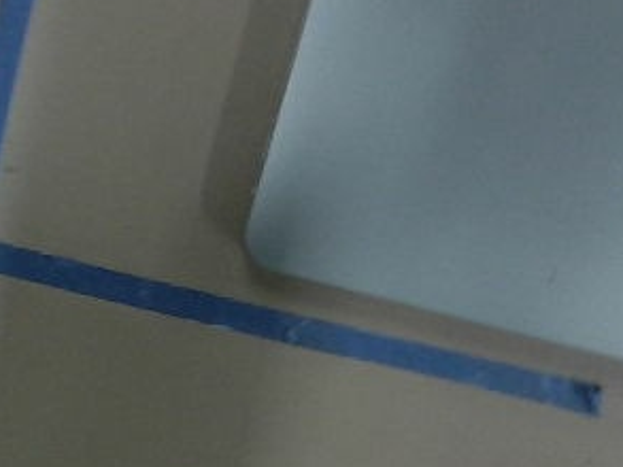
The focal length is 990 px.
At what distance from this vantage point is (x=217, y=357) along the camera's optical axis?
1.021ft

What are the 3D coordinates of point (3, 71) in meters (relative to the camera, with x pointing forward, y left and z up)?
(0.281, 0.091, 0.048)

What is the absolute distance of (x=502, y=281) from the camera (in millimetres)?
312

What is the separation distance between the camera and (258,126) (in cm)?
29.8

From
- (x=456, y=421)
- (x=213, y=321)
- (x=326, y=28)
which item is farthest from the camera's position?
(x=456, y=421)

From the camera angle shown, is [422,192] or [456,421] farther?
[456,421]

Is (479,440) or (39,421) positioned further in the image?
(479,440)

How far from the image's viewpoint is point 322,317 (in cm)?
31.5

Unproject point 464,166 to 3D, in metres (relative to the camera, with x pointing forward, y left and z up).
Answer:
(0.303, -0.045, 0.020)

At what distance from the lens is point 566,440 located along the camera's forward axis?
13.31 inches

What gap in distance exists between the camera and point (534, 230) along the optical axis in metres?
0.310

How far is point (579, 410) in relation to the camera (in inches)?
13.25

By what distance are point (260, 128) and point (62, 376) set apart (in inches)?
3.90

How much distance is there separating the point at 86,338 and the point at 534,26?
0.164 m

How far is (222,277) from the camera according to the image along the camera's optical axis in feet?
1.004

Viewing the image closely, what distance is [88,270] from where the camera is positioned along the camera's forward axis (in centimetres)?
29.8

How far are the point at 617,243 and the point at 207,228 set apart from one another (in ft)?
0.409

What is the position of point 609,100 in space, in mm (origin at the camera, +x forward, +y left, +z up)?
(306, -87, 40)

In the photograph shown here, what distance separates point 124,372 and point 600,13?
0.179m

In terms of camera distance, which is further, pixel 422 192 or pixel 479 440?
pixel 479 440

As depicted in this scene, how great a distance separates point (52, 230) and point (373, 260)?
0.321 ft

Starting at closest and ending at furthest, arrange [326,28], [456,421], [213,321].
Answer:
[326,28], [213,321], [456,421]

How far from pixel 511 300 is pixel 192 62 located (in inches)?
4.78
